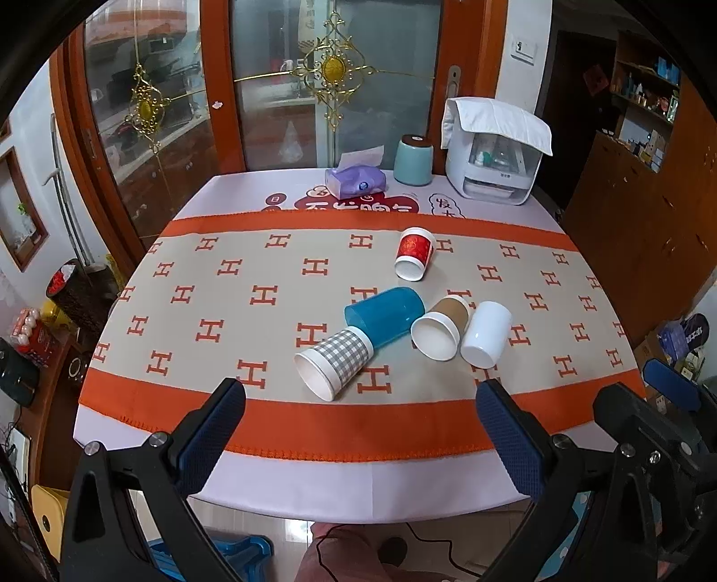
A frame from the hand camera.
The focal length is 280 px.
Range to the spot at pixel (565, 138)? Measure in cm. 188.7 cm
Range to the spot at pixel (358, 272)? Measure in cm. 49.3 cm
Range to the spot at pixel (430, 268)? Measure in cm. 50.7 cm
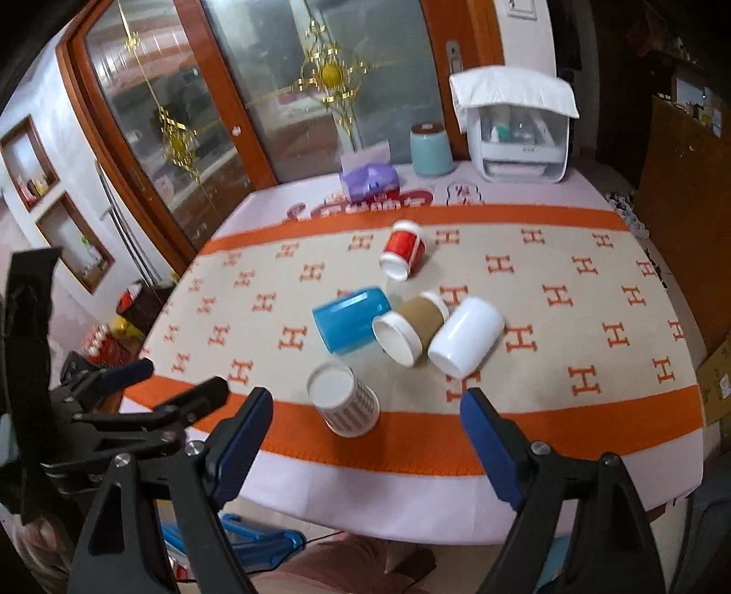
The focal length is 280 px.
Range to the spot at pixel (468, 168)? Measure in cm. 66.2 cm
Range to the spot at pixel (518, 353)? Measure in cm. 33.0 cm
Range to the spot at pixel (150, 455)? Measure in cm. 8.4 cm
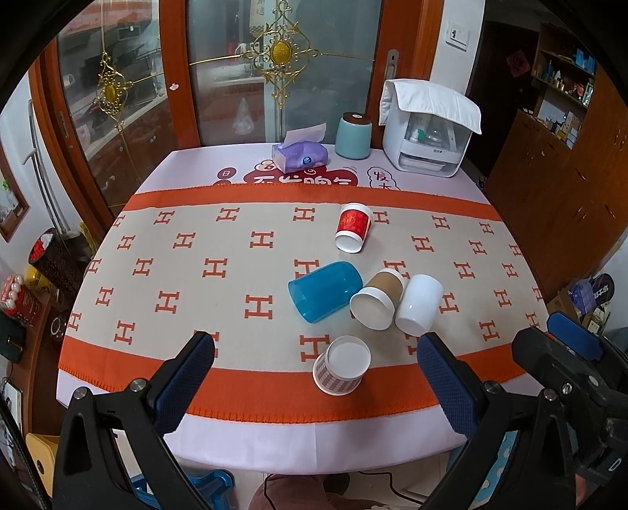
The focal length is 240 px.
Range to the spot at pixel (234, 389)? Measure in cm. 29.9 cm
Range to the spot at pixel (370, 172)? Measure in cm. 65.4 cm
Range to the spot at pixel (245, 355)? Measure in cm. 33.3 cm
